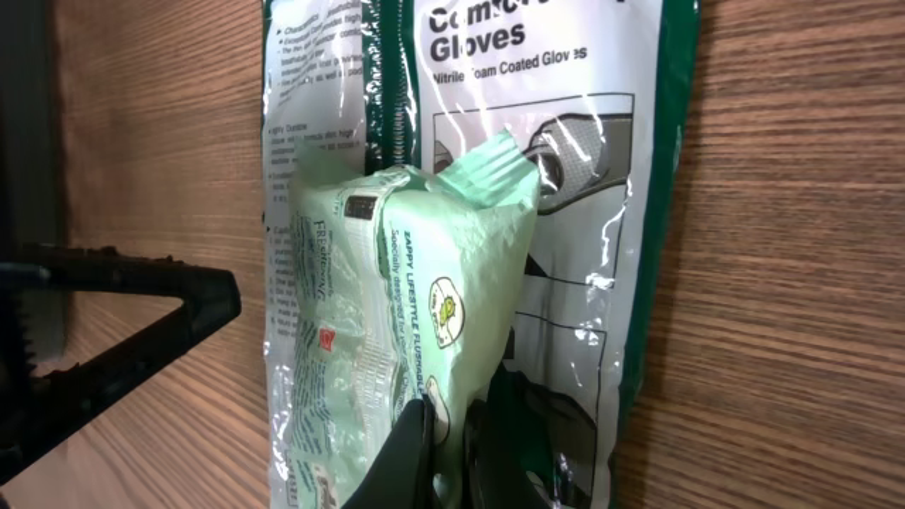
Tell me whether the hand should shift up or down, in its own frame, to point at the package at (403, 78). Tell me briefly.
The gripper should go up.
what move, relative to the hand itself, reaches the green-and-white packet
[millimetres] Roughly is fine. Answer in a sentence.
The hand-frame displacement from the fingertips to the green-and-white packet is 6 millimetres left, 38 millimetres up and 7 millimetres forward.
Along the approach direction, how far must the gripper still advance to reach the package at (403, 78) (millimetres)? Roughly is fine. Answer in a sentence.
Projected onto the approach axis, the distance from the fingertips to the package at (403, 78) comes to 57 millimetres.
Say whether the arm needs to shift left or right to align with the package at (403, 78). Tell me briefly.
The package at (403, 78) is positioned to the gripper's left.
